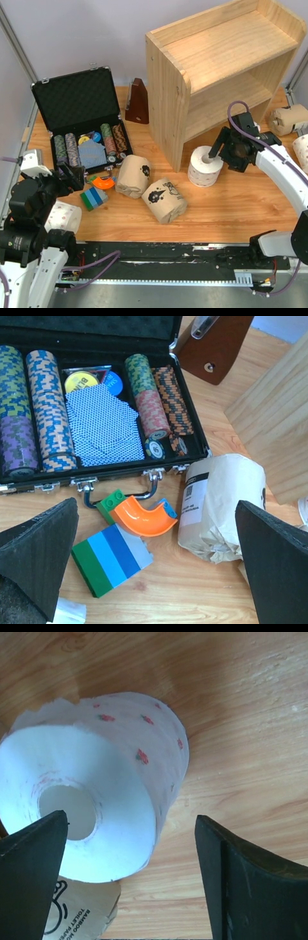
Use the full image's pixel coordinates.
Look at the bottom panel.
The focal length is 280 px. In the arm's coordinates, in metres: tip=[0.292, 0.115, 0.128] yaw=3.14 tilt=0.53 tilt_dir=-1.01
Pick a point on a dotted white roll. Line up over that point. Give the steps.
Dotted white roll: at (115, 760)
Where the gripper would land: (129, 817)
Error right in the picture ≈ -0.005 m
Error up in the picture ≈ 0.033 m
Picture right, in the arm's axes = (cos(yaw), sin(yaw)) = (cos(3.14), sin(3.14)) = (-1.000, 0.002)
Picture up, in the arm's axes = (-sin(yaw), cos(yaw)) = (-0.002, -1.000)
Move = error right × picture right + error up × picture up = -0.005 × (-1.000, 0.002) + 0.033 × (-0.002, -1.000) = (0.005, -0.033) m
New position = tip + move = (0.292, 0.115) + (0.005, -0.033) = (0.297, 0.082) m
Length of the move = √(0.005² + (-0.033)²) = 0.033 m
Already lined up (within 0.02 m)? 0.033 ≥ 0.02, so no
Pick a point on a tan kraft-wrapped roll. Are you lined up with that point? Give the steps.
Tan kraft-wrapped roll: at (80, 914)
Where the gripper would land: (129, 817)
Error right in the picture ≈ -0.072 m
Error up in the picture ≈ -0.151 m
Picture right, in the arm's axes = (cos(yaw), sin(yaw)) = (cos(3.14), sin(3.14)) = (-1.000, 0.002)
Picture up, in the arm's axes = (-sin(yaw), cos(yaw)) = (-0.002, -1.000)
Move = error right × picture right + error up × picture up = -0.072 × (-1.000, 0.002) + (-0.151) × (-0.002, -1.000) = (0.072, 0.151) m
New position = tip + move = (0.292, 0.115) + (0.072, 0.151) = (0.364, 0.266) m
Length of the move = √(0.072² + 0.151²) = 0.167 m
Lined up (within 0.02 m)? 0.167 ≥ 0.02, so no
